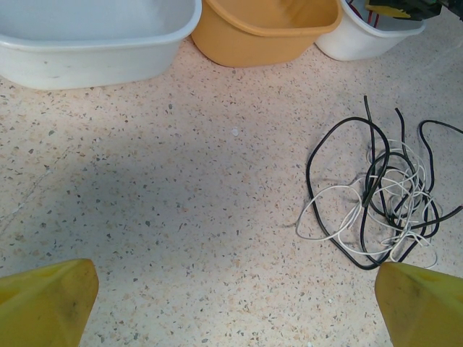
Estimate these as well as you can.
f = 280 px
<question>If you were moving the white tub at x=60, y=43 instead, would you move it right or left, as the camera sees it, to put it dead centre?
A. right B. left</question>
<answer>A</answer>
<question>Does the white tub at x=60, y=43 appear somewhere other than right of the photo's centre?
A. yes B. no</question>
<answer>A</answer>
